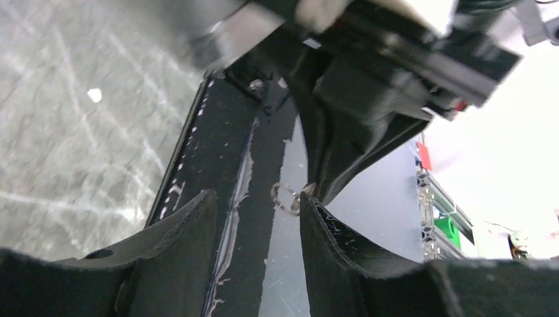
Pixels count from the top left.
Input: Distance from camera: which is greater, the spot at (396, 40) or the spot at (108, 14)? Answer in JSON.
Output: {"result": "spot at (108, 14)"}
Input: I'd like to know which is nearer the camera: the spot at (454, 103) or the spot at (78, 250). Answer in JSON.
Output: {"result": "spot at (454, 103)"}
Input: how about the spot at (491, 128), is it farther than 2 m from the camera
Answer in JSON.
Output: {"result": false}
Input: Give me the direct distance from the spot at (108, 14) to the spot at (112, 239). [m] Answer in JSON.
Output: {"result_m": 0.19}
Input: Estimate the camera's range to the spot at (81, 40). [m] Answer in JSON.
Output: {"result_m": 0.23}
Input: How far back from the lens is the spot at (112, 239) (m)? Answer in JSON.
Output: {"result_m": 0.21}
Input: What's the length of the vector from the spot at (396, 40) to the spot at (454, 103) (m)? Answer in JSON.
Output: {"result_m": 0.05}
